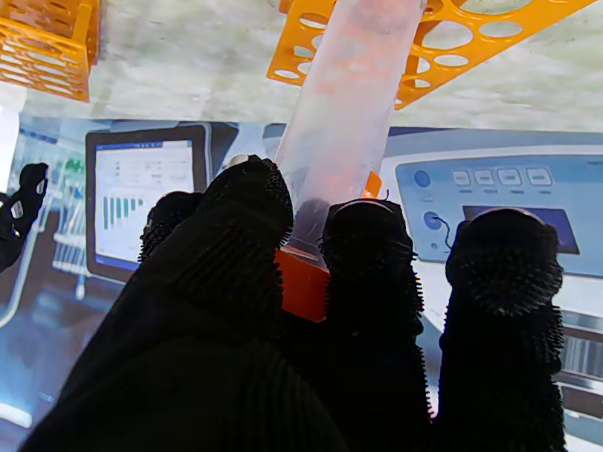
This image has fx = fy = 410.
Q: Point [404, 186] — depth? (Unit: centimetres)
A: About 66.8 cm from the camera.
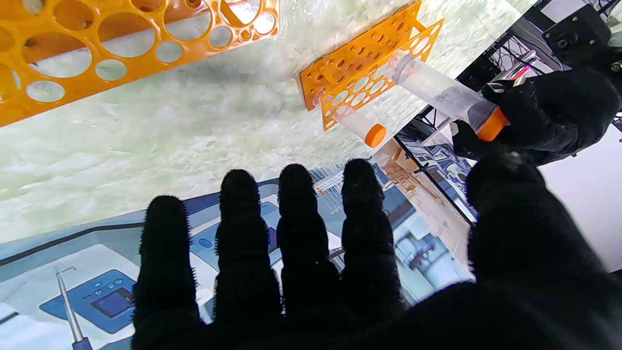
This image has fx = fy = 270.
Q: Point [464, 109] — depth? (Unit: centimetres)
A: About 23.2 cm from the camera.
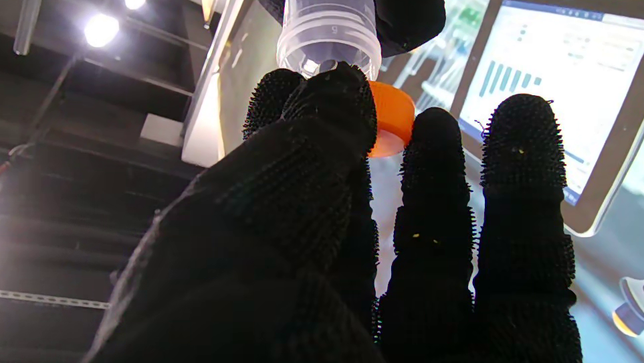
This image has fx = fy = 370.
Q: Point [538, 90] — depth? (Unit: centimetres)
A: About 68.5 cm from the camera.
